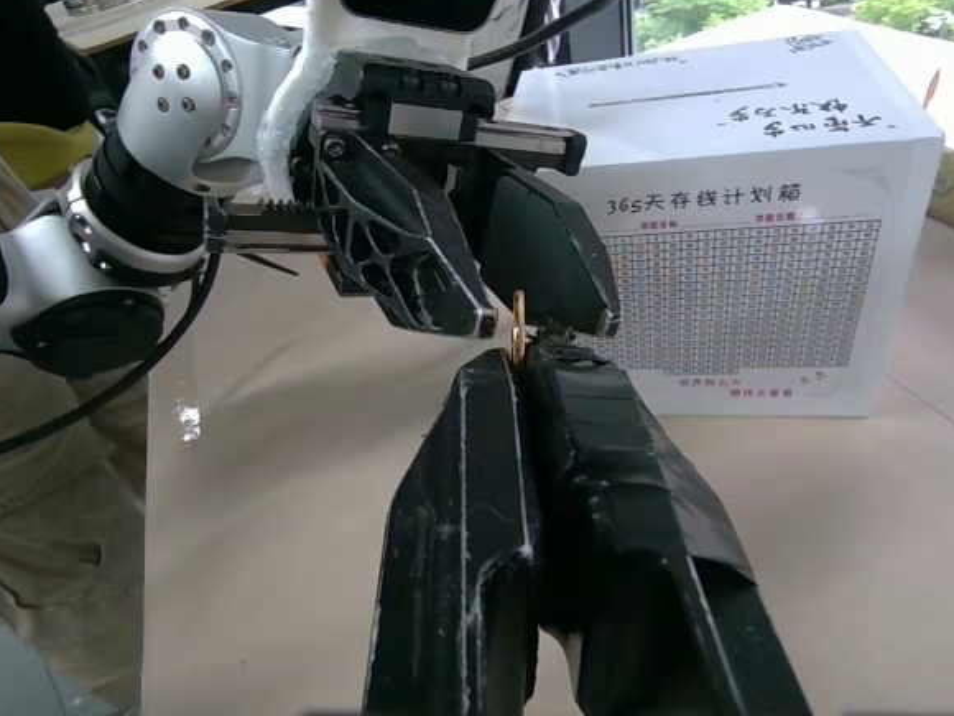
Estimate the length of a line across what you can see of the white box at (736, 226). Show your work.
Real size ~ 17.6 cm
Edges: (716, 48), (759, 415)
Size in pixels = sqrt((759 - 716)**2 + (415 - 48)**2) = 370 px
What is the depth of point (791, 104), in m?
0.256
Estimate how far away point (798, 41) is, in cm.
30.5
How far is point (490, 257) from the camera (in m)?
0.159
